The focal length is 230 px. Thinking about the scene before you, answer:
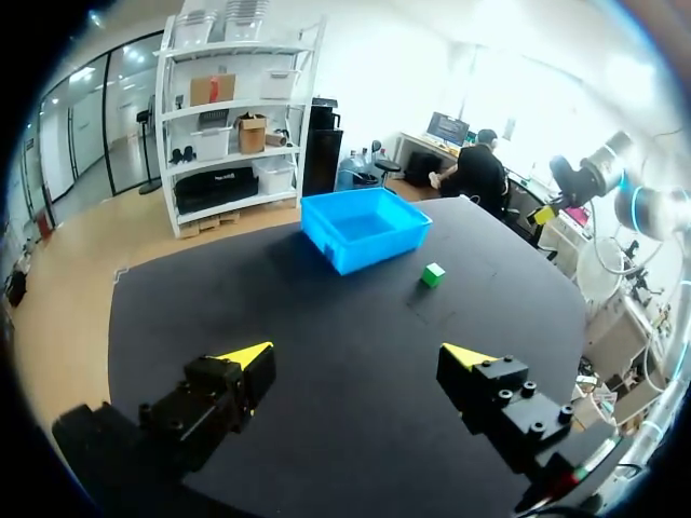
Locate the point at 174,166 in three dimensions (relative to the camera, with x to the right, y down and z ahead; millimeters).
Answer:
(-1257, -675, 1091)

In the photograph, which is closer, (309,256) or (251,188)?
(309,256)

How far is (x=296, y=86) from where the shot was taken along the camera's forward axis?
145.8 centimetres

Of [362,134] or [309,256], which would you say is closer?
[309,256]

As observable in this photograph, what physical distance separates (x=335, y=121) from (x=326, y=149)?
321mm

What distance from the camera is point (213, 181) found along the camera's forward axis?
1.428 m

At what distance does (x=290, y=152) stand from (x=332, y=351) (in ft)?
5.568

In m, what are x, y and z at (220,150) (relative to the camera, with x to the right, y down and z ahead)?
(-0.919, -0.774, 1.208)

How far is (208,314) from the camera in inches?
10.88

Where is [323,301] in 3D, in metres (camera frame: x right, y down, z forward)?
(-0.049, 0.057, 0.339)

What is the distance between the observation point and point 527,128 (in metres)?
2.006

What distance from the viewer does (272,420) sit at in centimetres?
19.6

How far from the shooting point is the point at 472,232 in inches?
24.70

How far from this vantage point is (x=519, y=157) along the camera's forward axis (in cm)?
220.8

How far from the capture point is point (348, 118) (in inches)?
80.39

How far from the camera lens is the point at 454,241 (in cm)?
55.6

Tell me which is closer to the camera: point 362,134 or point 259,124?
point 259,124

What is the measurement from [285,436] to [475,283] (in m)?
0.441

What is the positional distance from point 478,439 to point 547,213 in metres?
0.376

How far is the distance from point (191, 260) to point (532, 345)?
67.4 cm

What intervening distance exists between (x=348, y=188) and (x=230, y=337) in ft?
6.998

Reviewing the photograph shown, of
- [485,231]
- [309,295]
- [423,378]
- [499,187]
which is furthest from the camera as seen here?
[499,187]

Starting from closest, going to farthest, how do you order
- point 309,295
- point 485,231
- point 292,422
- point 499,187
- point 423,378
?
1. point 292,422
2. point 423,378
3. point 309,295
4. point 485,231
5. point 499,187
